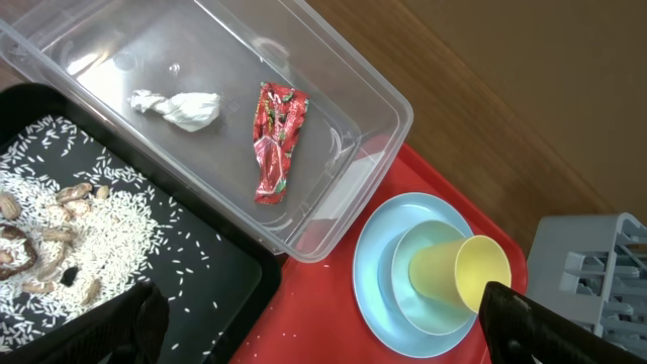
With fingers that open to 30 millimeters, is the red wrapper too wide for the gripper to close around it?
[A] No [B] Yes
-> B
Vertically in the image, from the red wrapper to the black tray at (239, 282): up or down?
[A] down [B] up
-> A
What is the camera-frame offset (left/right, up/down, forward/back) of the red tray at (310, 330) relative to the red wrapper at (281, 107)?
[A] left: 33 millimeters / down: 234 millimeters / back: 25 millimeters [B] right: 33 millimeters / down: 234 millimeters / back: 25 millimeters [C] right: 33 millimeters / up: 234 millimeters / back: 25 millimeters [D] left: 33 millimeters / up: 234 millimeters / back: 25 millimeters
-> B
